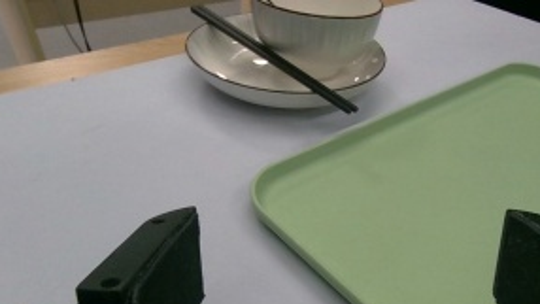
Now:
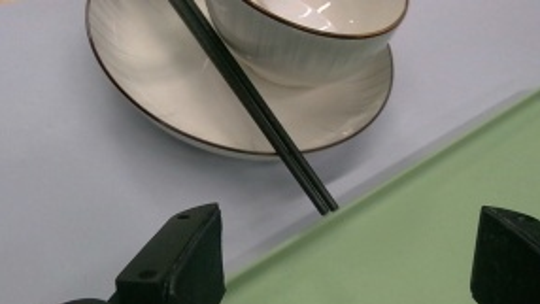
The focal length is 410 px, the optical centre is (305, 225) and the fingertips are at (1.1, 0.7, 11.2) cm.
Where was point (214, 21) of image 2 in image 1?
[262, 39]
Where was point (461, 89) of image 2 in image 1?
[443, 75]
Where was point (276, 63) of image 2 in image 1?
[305, 51]
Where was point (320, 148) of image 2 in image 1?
[340, 89]
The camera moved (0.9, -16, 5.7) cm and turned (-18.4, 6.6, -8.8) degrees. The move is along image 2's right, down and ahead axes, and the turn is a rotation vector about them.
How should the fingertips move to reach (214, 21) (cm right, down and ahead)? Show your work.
In image 1: (262, 39)
Lens distortion: small
With the camera's turn undone = (262, 39) rotated by (18.4, -6.6, 8.8) degrees = (245, -170)
Shift in y = -170 − 21 = -191 px
Pixels from centre = -170 − 225 = -395 px
Depth = (focal length × move down − pixels from centre × move ahead) ÷ shift = (410 × (-16) − (-395) × 5.7) ÷ (-191) = (-6560 − (-2251.5)) ÷ (-191) = -4308.5 ÷ (-191) = 22.6 cm
Right of the camera = (x − centre x) × depth ÷ focal length = (214 − 305) × 22.6 ÷ 410 = -5.0 cm
Down from the camera = (y − centre y) × depth ÷ focal length = (21 − 225) × 22.6 ÷ 410 = -11.2 cm
Offset = (right, down, depth) − fingertips = (-5.0, -11.2, 22.6) − (1.1, 0.7, 11.2) = (-6.1, -11.9, 11.4) cm
Between the fingers? no
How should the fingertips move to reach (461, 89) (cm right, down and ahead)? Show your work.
In image 1: (443, 75)
Lens distortion: small
With the camera's turn undone = (443, 75) rotated by (18.4, -6.6, 8.8) degrees = (447, -65)
Shift in y = -65 − 89 = -154 px
Pixels from centre = -65 − 225 = -290 px
Depth = (focal length × move down − pixels from centre × move ahead) ÷ shift = (410 × (-16) − (-290) × 5.7) ÷ (-154) = (-6560 − (-1653)) ÷ (-154) = -4907 ÷ (-154) = 31.9 cm
Right of the camera = (x − centre x) × depth ÷ focal length = (461 − 305) × 31.9 ÷ 410 = 12.1 cm
Down from the camera = (y − centre y) × depth ÷ focal length = (89 − 225) × 31.9 ÷ 410 = -10.6 cm
Offset = (right, down, depth) − fingertips = (12.1, -10.6, 31.9) − (1.1, 0.7, 11.2) = (11.0, -11.3, 20.7) cm
Between the fingers? no
